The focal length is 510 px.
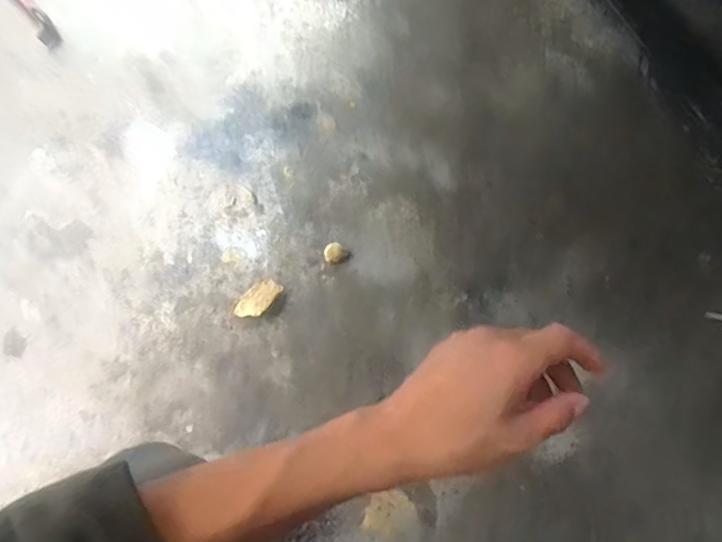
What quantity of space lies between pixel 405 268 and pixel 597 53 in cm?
44.8

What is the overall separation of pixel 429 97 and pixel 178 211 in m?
0.402

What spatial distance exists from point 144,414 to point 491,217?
21.17 inches

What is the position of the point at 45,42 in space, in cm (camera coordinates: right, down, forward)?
(-48.4, -35.1, 81.3)

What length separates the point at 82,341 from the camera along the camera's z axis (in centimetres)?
69.0

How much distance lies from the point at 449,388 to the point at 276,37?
2.257ft

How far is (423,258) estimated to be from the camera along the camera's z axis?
2.335 ft

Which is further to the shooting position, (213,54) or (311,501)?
(213,54)

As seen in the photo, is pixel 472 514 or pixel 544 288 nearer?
pixel 472 514

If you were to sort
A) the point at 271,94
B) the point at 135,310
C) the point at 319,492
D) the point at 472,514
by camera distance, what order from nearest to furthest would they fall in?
the point at 319,492, the point at 472,514, the point at 135,310, the point at 271,94

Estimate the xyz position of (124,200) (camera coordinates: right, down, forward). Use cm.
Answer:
(-33.5, -10.1, 74.5)

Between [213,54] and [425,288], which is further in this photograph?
[213,54]

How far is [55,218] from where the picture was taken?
0.735 m

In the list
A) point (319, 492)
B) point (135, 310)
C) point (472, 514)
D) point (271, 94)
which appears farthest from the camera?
point (271, 94)

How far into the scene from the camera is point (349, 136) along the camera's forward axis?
0.757 meters

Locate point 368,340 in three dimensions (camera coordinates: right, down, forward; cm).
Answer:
(1.1, 9.4, 69.2)

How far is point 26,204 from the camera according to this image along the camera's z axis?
72.9 centimetres

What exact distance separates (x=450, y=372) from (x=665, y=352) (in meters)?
0.524

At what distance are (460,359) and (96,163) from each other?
0.666 meters

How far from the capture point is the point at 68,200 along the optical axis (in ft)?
2.417

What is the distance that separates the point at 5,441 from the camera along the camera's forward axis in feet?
2.138

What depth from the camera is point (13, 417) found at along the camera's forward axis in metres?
0.662

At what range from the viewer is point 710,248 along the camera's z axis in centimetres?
68.6
